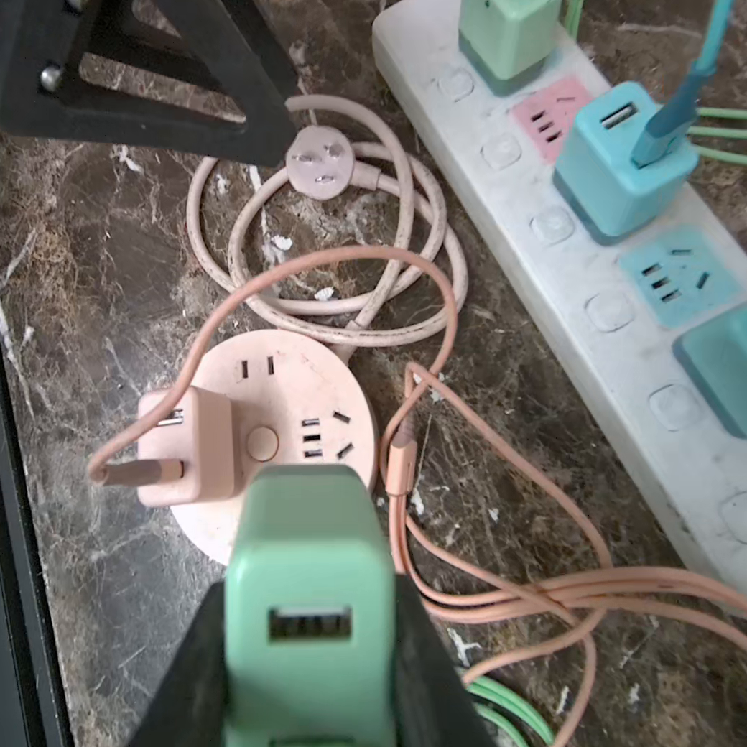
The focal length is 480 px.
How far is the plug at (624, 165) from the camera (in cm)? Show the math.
Actual span ≈ 4.7 cm
Edges: (582, 108), (659, 213)
Apparent span = √((659 - 582)² + (213 - 108)²) = 130 px
Distance from the camera = focal length × actual span / apparent span = 480 × 4.7 / 130 = 17.4 cm
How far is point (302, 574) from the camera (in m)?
0.072
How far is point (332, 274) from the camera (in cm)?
26.2
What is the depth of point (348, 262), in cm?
26.3
